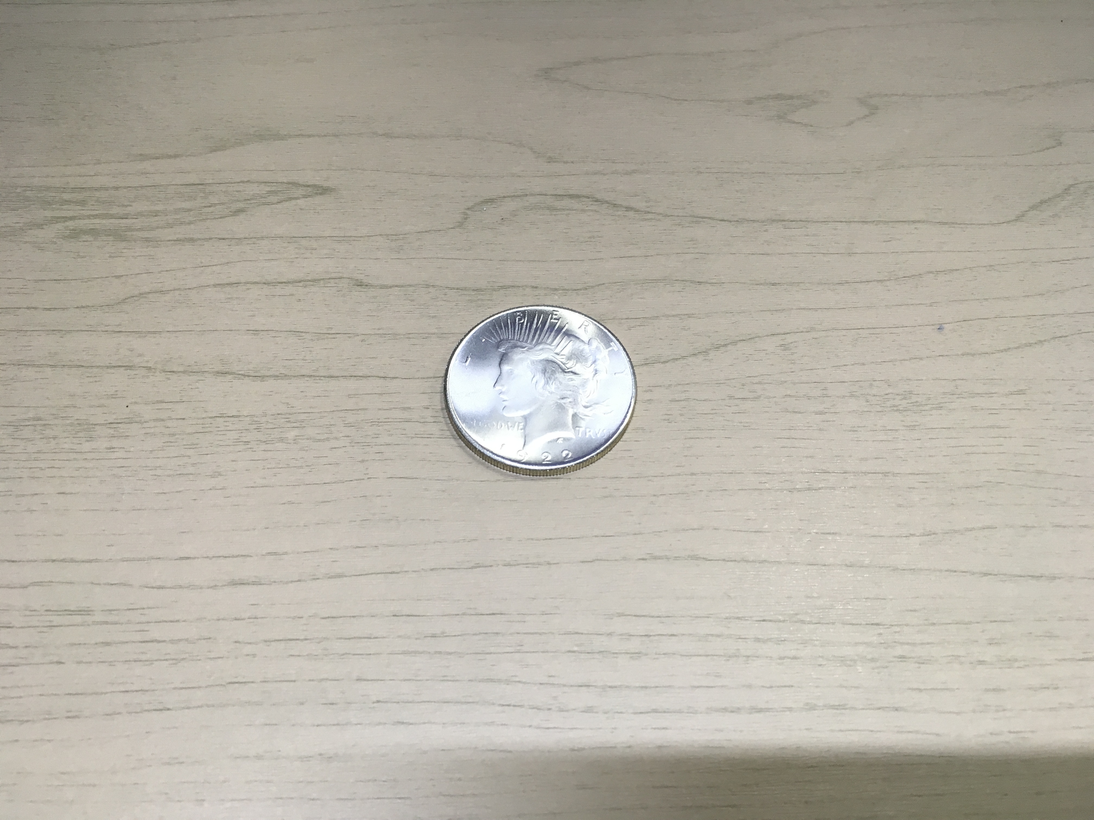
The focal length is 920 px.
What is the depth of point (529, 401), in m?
0.180
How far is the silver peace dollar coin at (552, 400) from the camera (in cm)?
18.2
